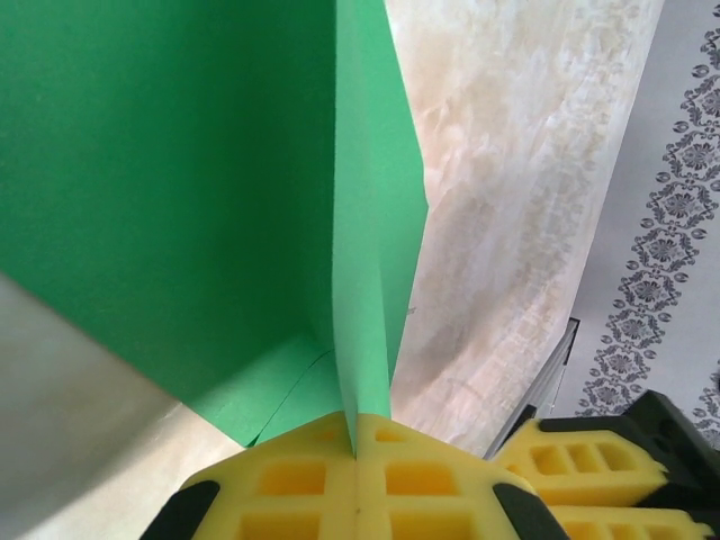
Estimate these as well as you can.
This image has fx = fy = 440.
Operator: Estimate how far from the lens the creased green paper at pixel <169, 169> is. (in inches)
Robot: 2.8
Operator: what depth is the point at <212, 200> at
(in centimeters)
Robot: 8.1
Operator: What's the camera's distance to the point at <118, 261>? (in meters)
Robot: 0.070
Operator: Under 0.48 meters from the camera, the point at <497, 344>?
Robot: yep
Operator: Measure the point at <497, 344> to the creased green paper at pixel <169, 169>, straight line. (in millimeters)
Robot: 267
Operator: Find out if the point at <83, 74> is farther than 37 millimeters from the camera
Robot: yep
